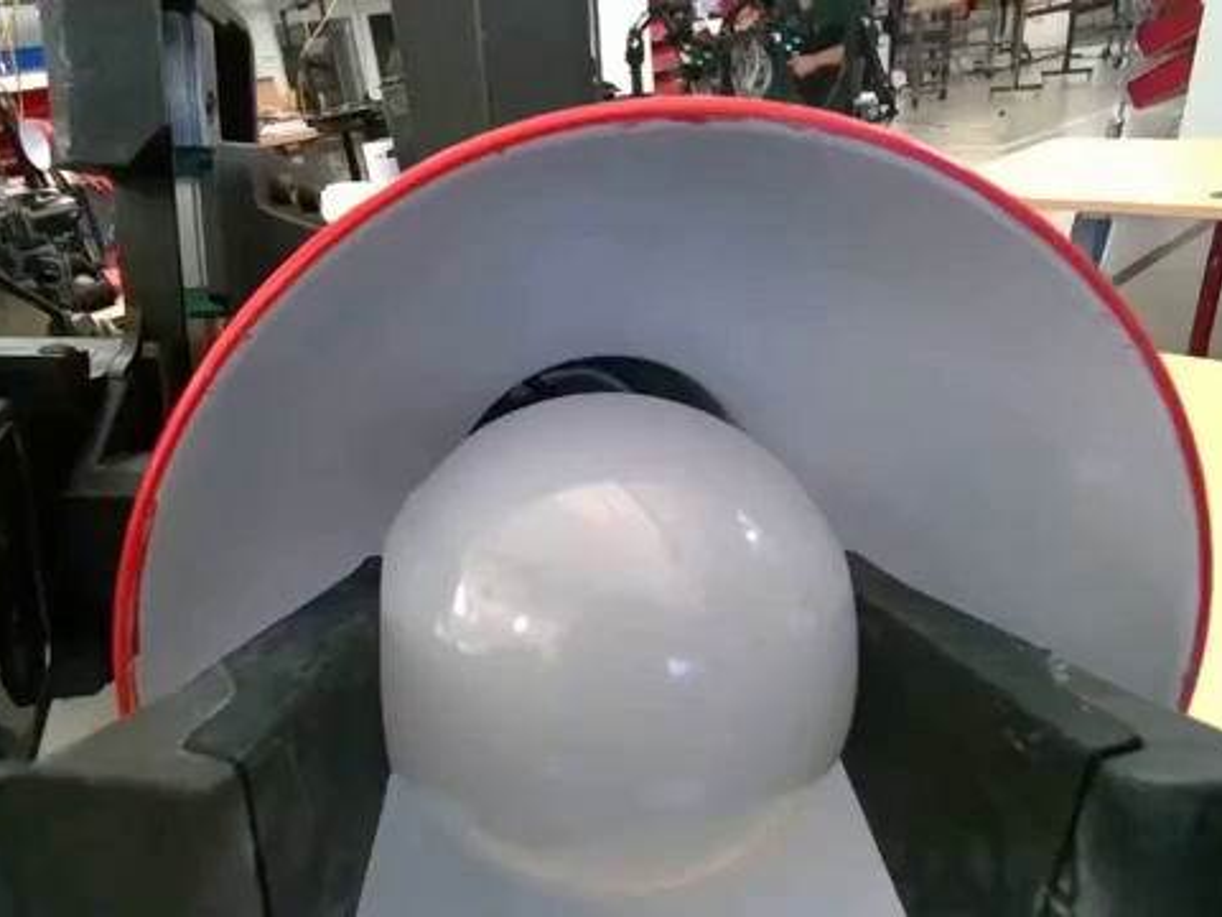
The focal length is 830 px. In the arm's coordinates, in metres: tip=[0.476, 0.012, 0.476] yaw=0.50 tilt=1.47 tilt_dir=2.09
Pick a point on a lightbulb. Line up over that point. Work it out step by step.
Lightbulb: at (617, 599)
Where the gripper would land: (619, 597)
Offset right in the image ≈ 0.000 m
Offset up in the image ≈ -0.025 m
Image right, in the arm's axes = (cos(yaw), sin(yaw)) = (cos(0.50), sin(0.50)) = (0.878, 0.479)
Image up, in the arm's axes = (-sin(yaw), cos(yaw)) = (-0.479, 0.878)
Move = offset right * image right + offset up * image up = 0.000 * (0.878, 0.479) + (-0.025) * (-0.479, 0.878) = (0.012, -0.022) m
Target = tip + move = (0.476, 0.012) + (0.012, -0.022) = (0.488, -0.010) m
Distance to move = sqrt(0.012^2 + (-0.022)^2) = 0.025 m
Lined up to begin with (within 0.02 m)? 0.025 >= 0.02, so no
